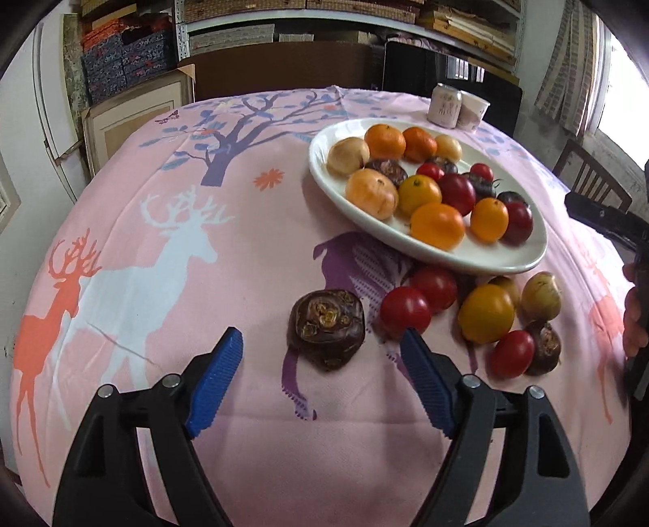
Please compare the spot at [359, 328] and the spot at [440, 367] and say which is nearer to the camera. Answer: The spot at [440, 367]
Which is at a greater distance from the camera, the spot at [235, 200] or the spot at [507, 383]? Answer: The spot at [235, 200]
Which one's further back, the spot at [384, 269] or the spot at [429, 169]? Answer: The spot at [429, 169]
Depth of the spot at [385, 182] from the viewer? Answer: 7.0 inches
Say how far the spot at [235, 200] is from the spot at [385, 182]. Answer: 5.2 inches
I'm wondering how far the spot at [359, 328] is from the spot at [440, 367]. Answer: 2.0 inches
